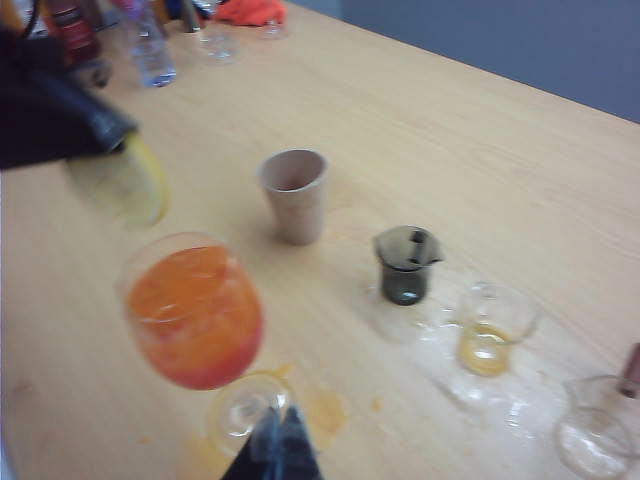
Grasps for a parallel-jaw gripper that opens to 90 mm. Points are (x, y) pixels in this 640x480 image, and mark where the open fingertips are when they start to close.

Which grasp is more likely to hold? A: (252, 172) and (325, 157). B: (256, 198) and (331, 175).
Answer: B

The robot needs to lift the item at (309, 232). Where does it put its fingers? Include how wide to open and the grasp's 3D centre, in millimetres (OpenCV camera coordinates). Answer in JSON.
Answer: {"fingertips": [[255, 195], [335, 180]], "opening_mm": 90, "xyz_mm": [-33, -56, 503]}

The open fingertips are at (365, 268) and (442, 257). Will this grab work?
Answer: Yes

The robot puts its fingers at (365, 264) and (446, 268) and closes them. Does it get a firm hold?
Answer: Yes

